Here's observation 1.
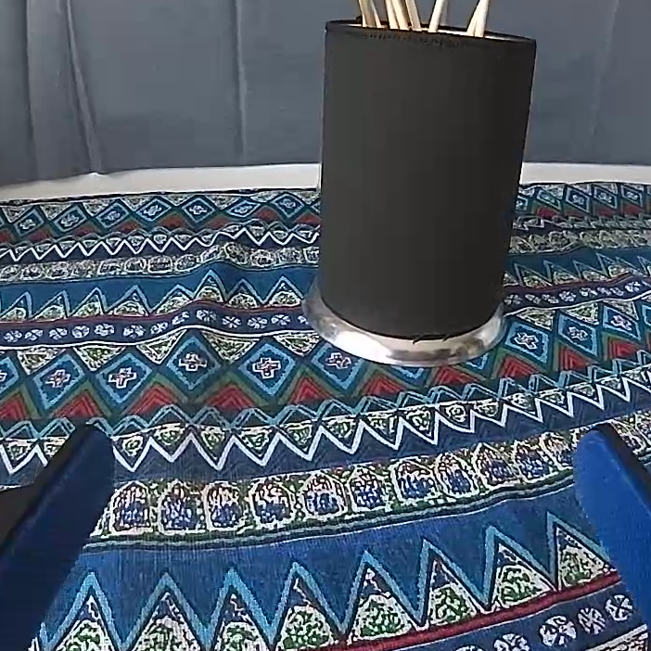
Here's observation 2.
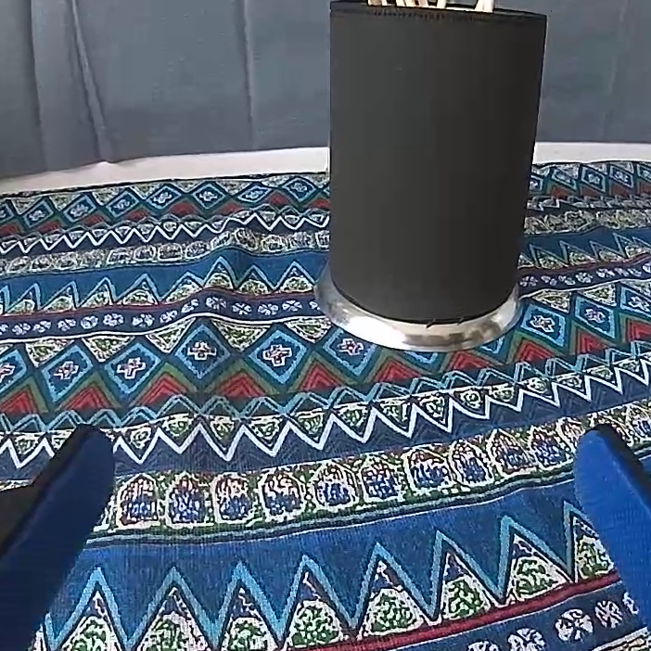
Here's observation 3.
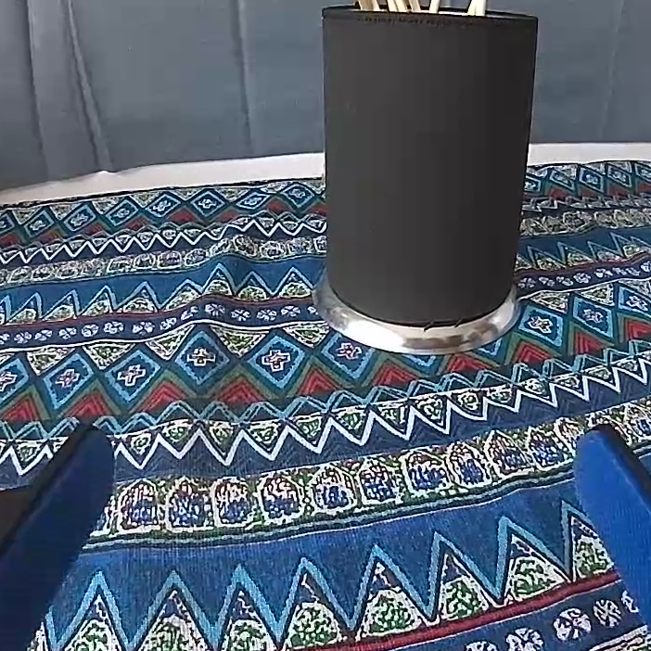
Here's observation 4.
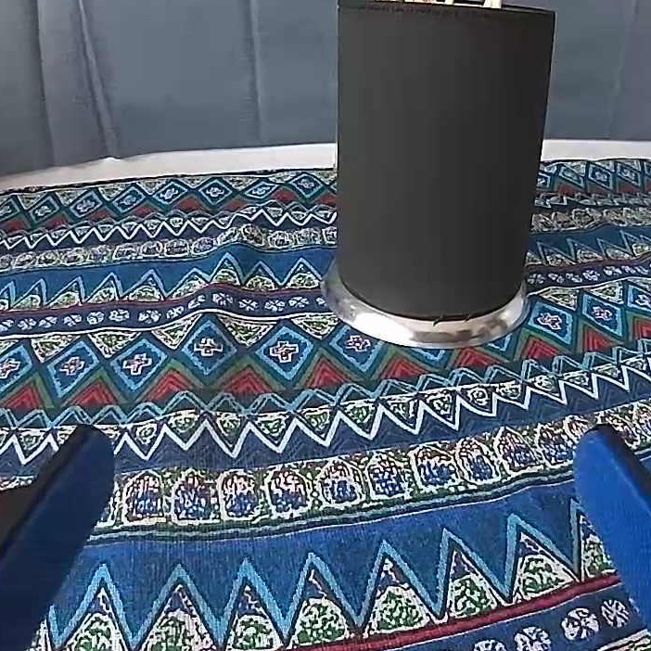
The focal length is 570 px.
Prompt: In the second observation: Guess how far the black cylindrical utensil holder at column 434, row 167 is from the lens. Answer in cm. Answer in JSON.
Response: {"estimate_cm": 24.7}

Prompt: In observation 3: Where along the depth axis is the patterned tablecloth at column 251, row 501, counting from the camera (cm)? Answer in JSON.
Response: {"estimate_cm": 20.2}

